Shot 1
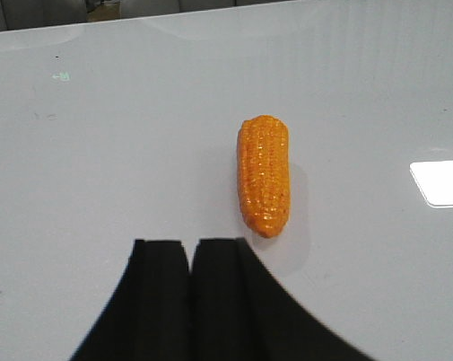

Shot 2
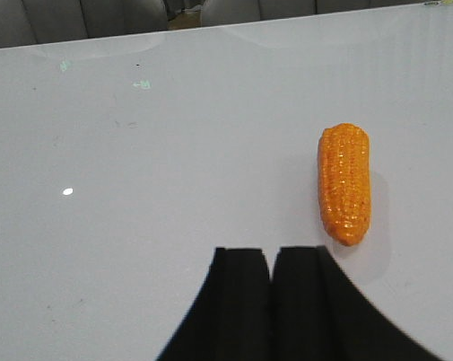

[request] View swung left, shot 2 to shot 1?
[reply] No
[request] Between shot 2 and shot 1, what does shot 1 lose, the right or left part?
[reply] Left
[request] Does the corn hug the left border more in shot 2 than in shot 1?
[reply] No
